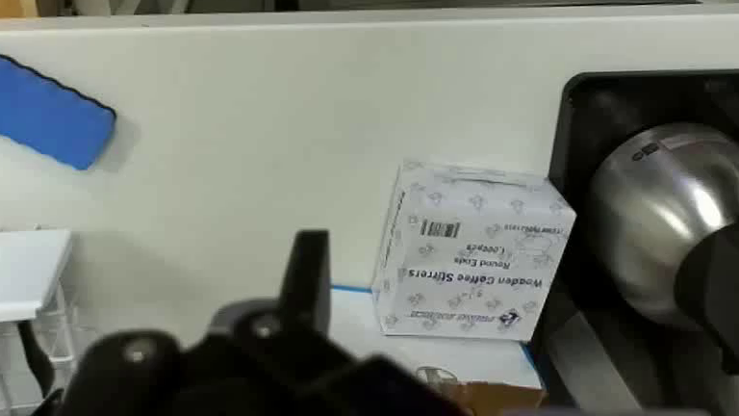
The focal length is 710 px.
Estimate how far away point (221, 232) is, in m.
0.634
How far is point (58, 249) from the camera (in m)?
0.539
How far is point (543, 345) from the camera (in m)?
0.692
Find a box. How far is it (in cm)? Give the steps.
Position in the image: (476, 221)
Edge pixels: (381, 244), (557, 266)
Size in pixels = √((557 − 381)² + (266 − 244)²) = 177 px
Real size ≈ 15.8 cm
Depth = focal length × real size ÷ size in pixels = 710 × 15.8 ÷ 177 = 63.4 cm
